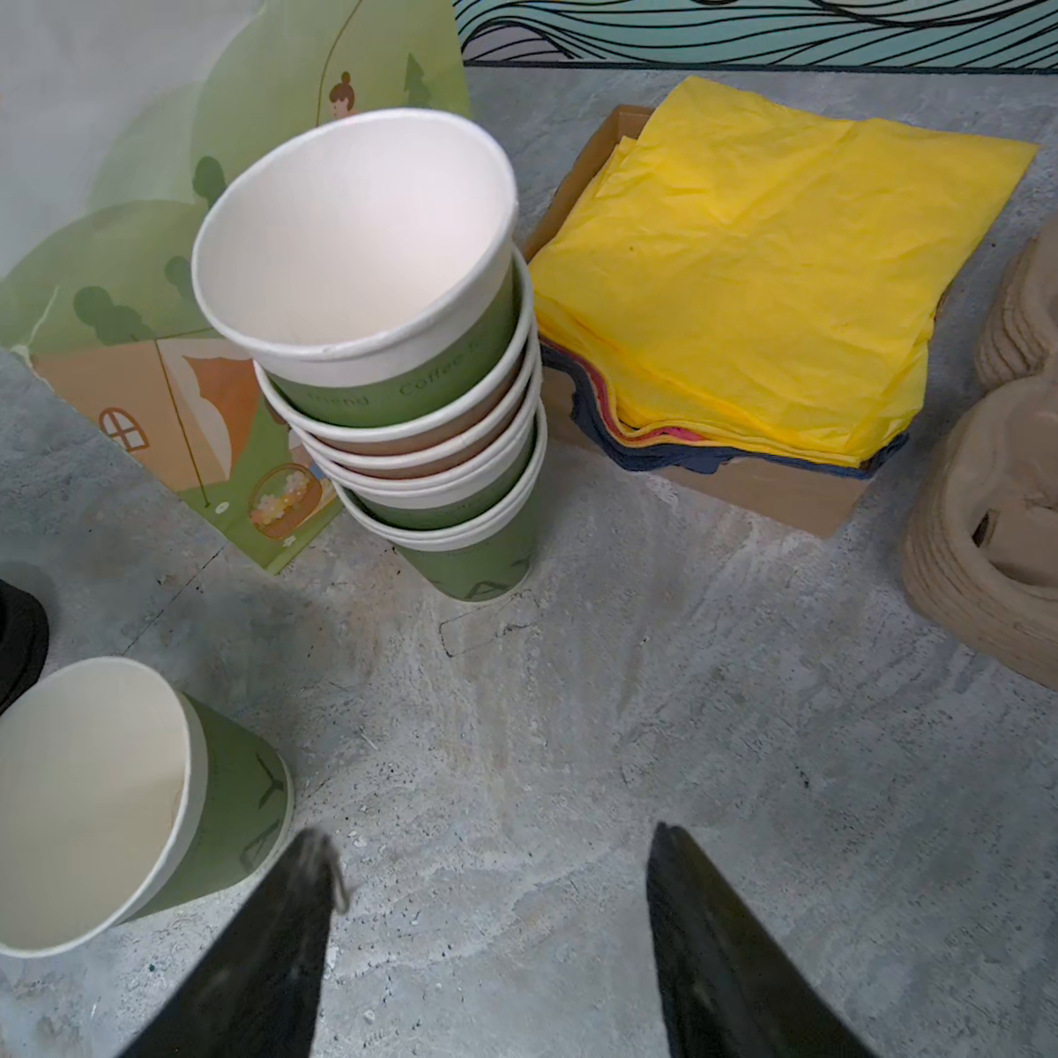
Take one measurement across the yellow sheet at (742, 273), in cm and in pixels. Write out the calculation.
Real size ≈ 20.1 cm
Edge pixels: (556, 236), (934, 311)
Size in pixels = sqrt((934 - 556)^2 + (311 - 236)^2) = 385 px
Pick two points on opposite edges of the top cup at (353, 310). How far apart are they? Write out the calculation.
Real size ≈ 8.8 cm
Edge pixels: (352, 118), (355, 426)
Size in pixels = sqrt((355 - 352)^2 + (426 - 118)^2) = 308 px
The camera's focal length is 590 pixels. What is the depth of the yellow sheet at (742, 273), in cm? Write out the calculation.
Depth = focal length * real size / size in pixels = 590 * 20.1 / 385 = 30.8 cm
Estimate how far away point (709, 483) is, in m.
0.32
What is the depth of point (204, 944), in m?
0.28
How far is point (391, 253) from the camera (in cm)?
19.6
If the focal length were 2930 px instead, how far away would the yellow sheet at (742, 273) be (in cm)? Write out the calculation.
Depth = focal length * real size / size in pixels = 2930 * 20.1 / 385 = 153.0 cm
